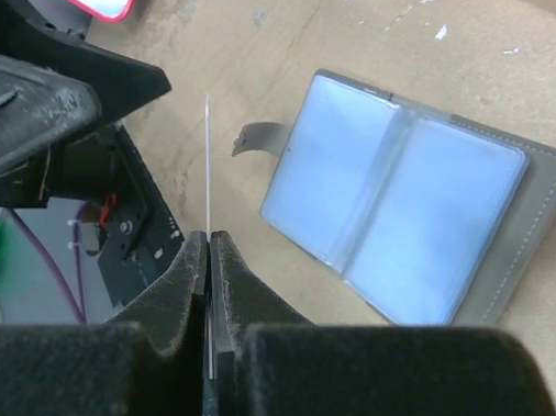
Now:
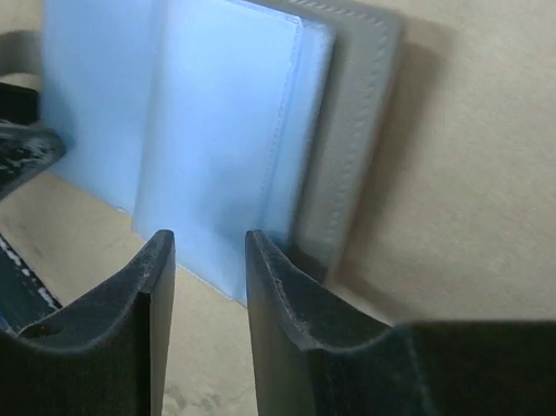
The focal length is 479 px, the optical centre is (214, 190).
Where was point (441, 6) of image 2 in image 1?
out of view
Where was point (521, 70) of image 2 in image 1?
out of view
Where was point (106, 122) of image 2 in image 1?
[325, 184]
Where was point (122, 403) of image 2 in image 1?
on the gripper
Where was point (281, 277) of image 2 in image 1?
on the gripper
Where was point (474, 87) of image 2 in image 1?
out of view
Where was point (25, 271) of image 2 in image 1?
hidden
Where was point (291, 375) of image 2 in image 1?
on the gripper
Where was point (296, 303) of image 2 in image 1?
on the gripper
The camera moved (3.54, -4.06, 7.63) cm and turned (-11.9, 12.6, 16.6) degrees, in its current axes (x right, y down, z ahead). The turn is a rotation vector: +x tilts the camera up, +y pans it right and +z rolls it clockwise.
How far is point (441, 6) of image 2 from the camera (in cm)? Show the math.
Match in image 1: out of view, so can't triangulate
Depth ≈ 11.6 cm
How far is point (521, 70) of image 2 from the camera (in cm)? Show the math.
Match in image 1: out of view, so can't triangulate
Depth ≈ 10.8 cm
